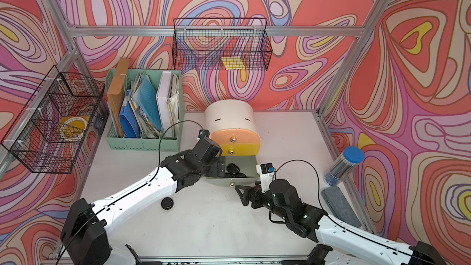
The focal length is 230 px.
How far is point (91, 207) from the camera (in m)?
0.44
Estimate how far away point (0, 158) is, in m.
0.60
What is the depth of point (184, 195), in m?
0.92
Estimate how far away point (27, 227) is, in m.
0.72
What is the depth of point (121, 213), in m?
0.44
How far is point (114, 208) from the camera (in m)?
0.45
